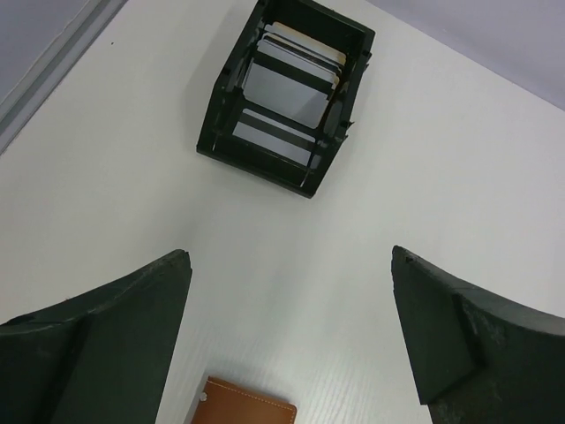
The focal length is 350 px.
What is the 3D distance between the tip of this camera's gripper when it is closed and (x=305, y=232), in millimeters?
204

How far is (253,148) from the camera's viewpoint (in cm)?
33.1

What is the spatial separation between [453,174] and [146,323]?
412 mm

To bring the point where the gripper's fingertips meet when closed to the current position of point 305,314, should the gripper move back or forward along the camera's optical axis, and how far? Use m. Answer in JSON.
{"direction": "forward", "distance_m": 0.179}

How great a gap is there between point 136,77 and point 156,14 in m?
0.088

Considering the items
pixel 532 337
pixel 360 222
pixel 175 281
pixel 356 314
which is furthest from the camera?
pixel 360 222

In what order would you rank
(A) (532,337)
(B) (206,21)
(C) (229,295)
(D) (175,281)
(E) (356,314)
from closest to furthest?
(A) (532,337)
(D) (175,281)
(C) (229,295)
(E) (356,314)
(B) (206,21)

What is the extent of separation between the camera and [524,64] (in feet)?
1.595

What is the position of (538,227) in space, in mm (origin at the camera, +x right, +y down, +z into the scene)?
(318, 19, 432)

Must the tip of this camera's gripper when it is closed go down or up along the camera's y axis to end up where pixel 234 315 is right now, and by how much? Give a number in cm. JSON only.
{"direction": "down", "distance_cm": 7.4}

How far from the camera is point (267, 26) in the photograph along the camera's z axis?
361 millimetres

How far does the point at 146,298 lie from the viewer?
10.5 centimetres

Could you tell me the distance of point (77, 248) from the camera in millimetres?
296

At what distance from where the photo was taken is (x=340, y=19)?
0.348m

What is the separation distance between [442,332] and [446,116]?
42.0 centimetres

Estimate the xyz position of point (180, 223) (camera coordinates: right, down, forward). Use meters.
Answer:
(-0.100, 0.010, 0.324)

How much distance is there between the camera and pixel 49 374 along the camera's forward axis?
0.064 metres

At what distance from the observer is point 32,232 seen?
0.292 metres

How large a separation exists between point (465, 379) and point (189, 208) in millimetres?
286

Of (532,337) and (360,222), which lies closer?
(532,337)

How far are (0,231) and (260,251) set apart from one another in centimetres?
22.2

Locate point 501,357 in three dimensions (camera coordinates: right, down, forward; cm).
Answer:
(4.4, 3.0, 7.0)

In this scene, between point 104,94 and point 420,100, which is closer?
point 104,94

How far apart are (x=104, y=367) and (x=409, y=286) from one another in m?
0.098

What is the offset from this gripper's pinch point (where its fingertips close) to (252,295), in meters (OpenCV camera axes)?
(-0.033, 0.058, 0.172)

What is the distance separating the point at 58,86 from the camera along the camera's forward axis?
335 mm

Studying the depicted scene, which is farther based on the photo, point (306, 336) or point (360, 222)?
point (360, 222)
